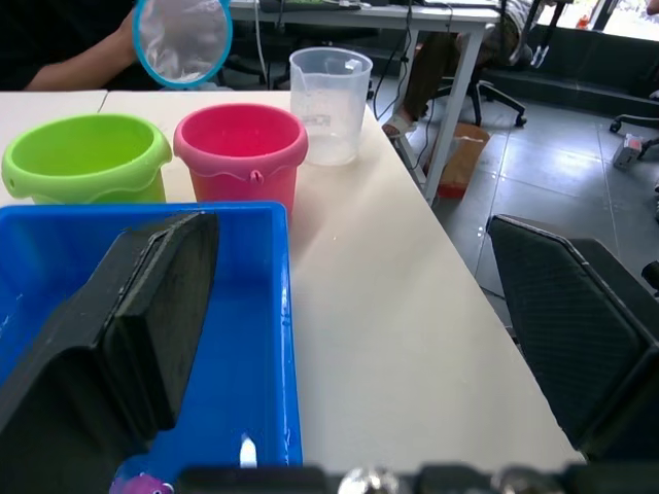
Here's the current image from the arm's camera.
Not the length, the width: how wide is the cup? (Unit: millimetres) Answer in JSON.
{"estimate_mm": 88}
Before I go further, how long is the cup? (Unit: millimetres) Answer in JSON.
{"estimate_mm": 137}
